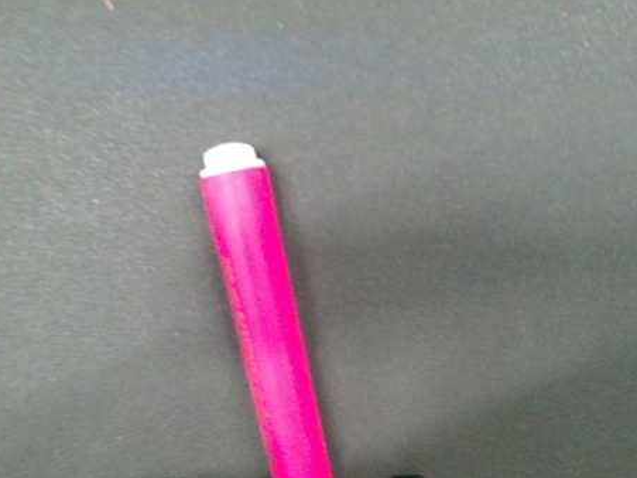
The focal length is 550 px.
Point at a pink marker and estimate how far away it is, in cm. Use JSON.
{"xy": [235, 181], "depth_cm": 12.2}
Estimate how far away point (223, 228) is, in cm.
12.5
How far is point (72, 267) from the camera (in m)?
0.14
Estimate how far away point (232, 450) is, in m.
0.15
